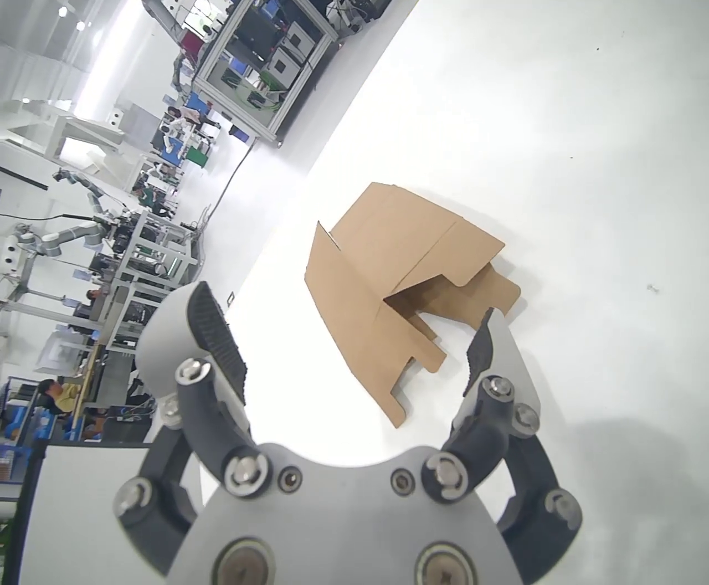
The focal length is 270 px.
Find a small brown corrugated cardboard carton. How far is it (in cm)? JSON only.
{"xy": [400, 256], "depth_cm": 20.3}
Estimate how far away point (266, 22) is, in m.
2.642
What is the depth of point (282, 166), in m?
2.558
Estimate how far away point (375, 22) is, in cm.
217.4
